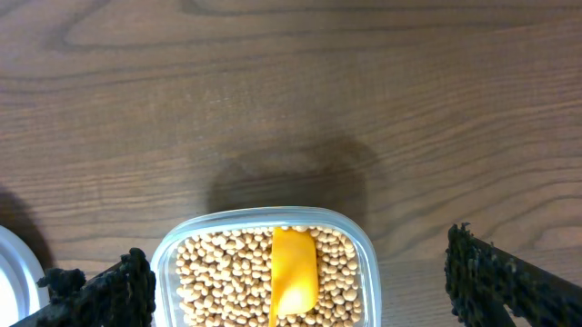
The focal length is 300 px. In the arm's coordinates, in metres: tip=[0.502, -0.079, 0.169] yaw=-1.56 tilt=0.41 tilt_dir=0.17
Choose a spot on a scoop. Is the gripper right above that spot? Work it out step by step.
Scoop: pixel (294, 258)
Going straight down, the gripper lands at: (299, 208)
Gap right in the picture ≈ -0.003 m
Gap up in the picture ≈ -0.036 m
Picture right, in the arm's axes = (cos(yaw), sin(yaw)) = (cos(-1.56), sin(-1.56)) = (0.011, -1.000)
Picture up, in the arm's axes = (-sin(yaw), cos(yaw)) = (1.000, 0.011)
Move = gap right × picture right + gap up × picture up = -0.003 × (0.011, -1.000) + (-0.036) × (1.000, 0.011) = (-0.036, 0.003) m
Target = tip + move = (0.502, -0.079) + (-0.036, 0.003) = (0.466, -0.076) m
Distance to move = √((-0.036)² + 0.003²) = 0.036 m
Lined up (within 0.02 m)? 0.036 ≥ 0.02, so no
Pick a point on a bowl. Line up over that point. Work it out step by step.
Bowl: pixel (279, 216)
Going straight down, the gripper lands at: (299, 208)
Gap right in the picture ≈ -0.014 m
Gap up in the picture ≈ -0.006 m
Picture right, in the arm's axes = (cos(yaw), sin(yaw)) = (cos(-1.56), sin(-1.56)) = (0.011, -1.000)
Picture up, in the arm's axes = (-sin(yaw), cos(yaw)) = (1.000, 0.011)
Move = gap right × picture right + gap up × picture up = -0.014 × (0.011, -1.000) + (-0.006) × (1.000, 0.011) = (-0.006, 0.014) m
Target = tip + move = (0.502, -0.079) + (-0.006, 0.014) = (0.496, -0.065) m
Distance to move = √((-0.006)² + 0.014²) = 0.015 m
Lined up to begin with (within 0.02 m)? 0.015 < 0.02, so yes
